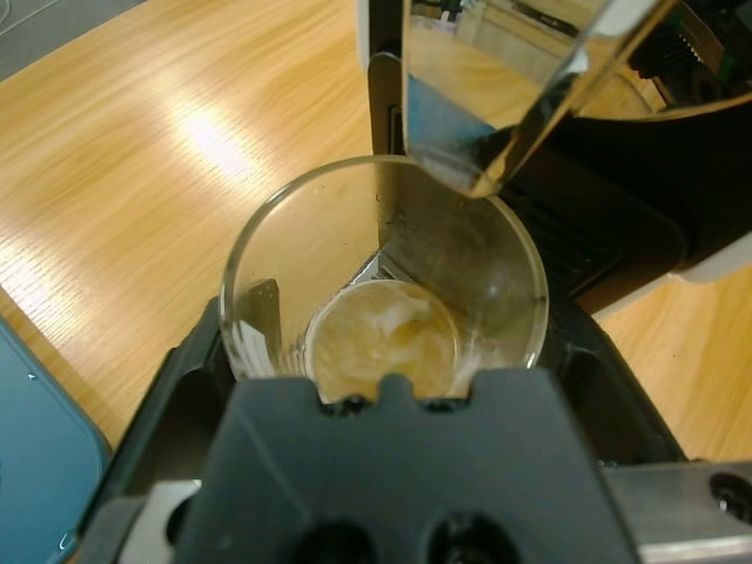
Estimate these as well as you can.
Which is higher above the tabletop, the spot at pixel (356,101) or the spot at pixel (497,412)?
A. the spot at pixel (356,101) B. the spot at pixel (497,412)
B

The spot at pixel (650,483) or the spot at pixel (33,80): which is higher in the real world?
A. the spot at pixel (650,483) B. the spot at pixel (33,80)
A

